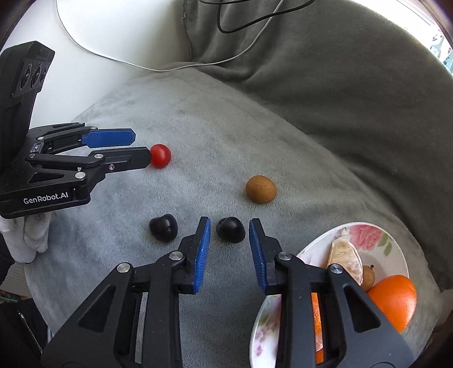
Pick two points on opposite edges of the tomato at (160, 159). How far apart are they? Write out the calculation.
Actual span ≈ 2.6 cm
Edge pixels: (159, 143), (161, 168)
Span in the image = √((161 - 159)² + (168 - 143)²) = 25 px
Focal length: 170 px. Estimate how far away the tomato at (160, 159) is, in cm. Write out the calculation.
Depth = focal length · actual span / span in the image = 170 · 2.6 / 25 = 17.7 cm
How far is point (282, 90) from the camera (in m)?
0.227
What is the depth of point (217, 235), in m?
0.144
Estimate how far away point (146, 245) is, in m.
0.136
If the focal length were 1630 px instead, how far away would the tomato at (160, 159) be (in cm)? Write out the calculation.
Depth = focal length · actual span / span in the image = 1630 · 2.6 / 25 = 169.5 cm
